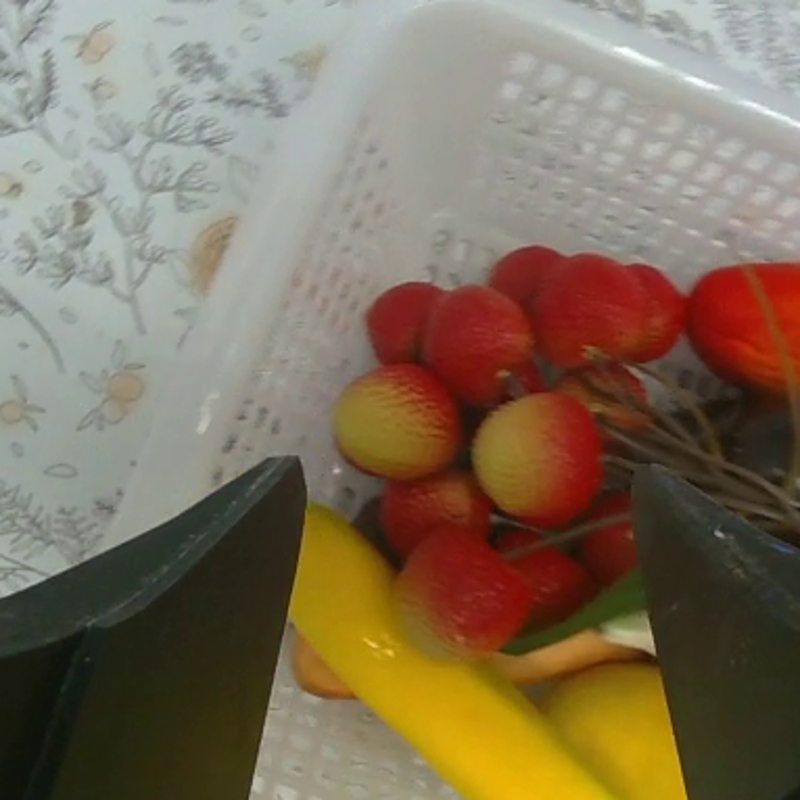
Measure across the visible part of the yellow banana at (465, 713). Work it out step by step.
True size ≈ 3.4 cm
Edges: (424, 756), (502, 677)
Apparent size = sqrt((502 - 424)^2 + (756 - 677)^2) = 111 px
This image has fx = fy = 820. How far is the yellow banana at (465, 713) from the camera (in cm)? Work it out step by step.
Depth = focal length * true size / apparent size = 820 * 3.4 / 111 = 25.1 cm
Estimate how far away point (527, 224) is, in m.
0.33
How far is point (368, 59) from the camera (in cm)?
23.7
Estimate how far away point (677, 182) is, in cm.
28.7
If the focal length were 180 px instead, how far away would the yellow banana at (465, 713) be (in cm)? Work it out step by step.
Depth = focal length * true size / apparent size = 180 * 3.4 / 111 = 5.5 cm
